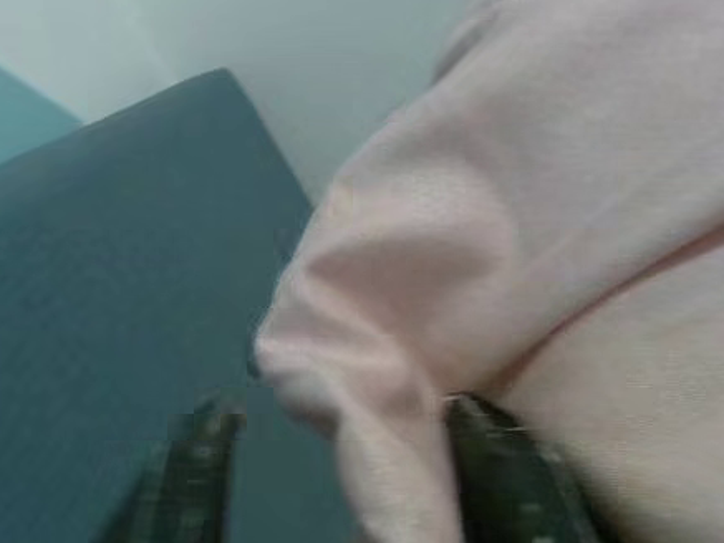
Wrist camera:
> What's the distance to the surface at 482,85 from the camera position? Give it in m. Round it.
It's roughly 0.11 m from the lens.
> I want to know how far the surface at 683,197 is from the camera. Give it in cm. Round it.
Looks like 9 cm.
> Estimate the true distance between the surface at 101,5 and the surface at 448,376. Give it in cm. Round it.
Just about 84 cm.
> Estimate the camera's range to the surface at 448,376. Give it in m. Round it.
About 0.11 m from the camera.
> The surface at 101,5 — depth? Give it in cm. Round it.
It's roughly 81 cm from the lens.
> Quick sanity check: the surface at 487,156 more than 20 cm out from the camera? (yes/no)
No.
